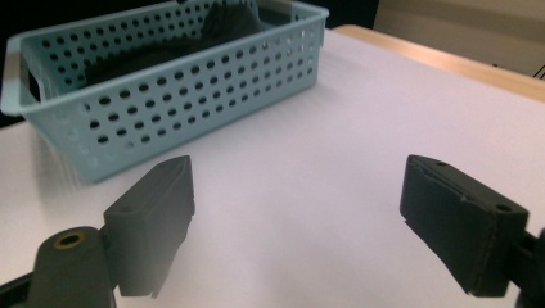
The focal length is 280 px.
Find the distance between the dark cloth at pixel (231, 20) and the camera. It's 40.0 centimetres away.
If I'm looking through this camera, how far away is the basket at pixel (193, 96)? About 25.1 centimetres.
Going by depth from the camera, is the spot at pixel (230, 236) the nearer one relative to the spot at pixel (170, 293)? No
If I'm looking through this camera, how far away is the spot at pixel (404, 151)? The camera is 25.0 centimetres from the spot at pixel (404, 151).
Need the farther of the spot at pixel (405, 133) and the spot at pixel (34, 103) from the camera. Looks like the spot at pixel (405, 133).
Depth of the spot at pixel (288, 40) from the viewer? Around 28.1 centimetres.
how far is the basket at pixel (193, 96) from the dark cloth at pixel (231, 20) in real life Best guess: 20.7 centimetres.
